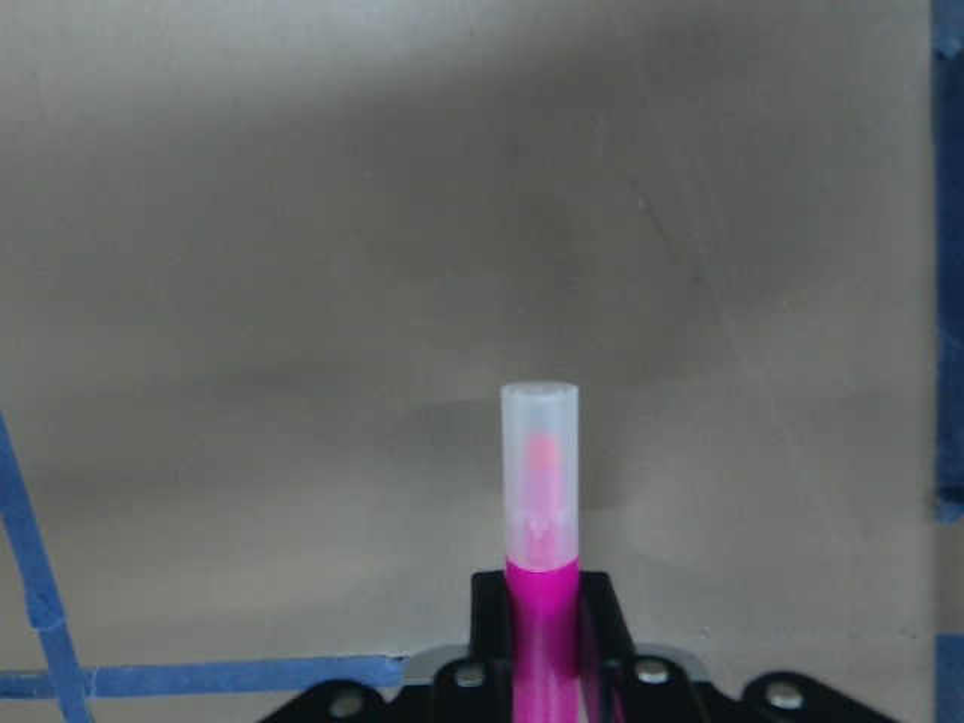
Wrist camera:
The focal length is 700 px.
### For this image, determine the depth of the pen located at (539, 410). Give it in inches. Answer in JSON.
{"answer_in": 5.6}

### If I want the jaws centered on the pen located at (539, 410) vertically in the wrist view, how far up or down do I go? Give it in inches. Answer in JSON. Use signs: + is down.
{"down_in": -2.0}

